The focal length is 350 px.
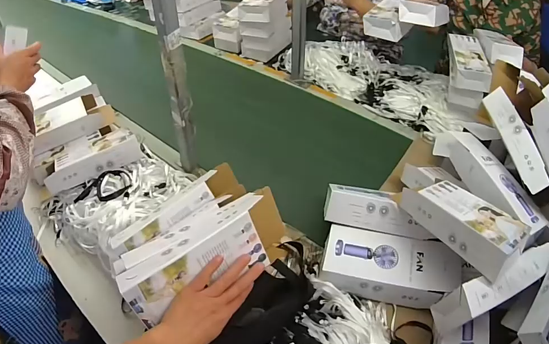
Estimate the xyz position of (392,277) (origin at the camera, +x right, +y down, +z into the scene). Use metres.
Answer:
(0.202, 0.173, 0.535)

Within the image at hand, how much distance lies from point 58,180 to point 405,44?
214.9 centimetres

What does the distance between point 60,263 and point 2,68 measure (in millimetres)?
401

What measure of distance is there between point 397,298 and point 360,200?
184mm

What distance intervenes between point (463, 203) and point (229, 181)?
0.403m

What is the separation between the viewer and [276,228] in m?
0.551

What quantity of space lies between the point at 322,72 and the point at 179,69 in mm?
624

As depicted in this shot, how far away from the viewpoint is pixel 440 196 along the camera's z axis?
0.513m

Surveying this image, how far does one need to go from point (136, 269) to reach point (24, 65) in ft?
1.377

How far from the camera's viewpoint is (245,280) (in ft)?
1.456

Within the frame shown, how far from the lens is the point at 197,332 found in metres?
0.379

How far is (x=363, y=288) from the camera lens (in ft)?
1.763

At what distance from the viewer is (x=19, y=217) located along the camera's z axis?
20.08 inches

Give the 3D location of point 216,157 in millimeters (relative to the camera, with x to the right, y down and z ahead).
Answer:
(-197, -50, 1178)

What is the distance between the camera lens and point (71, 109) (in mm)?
753

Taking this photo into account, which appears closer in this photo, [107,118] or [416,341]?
[416,341]

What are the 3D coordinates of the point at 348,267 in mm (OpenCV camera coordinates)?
(125, 154, 542)

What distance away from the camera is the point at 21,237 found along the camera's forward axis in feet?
1.652

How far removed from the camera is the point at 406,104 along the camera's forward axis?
3.046ft
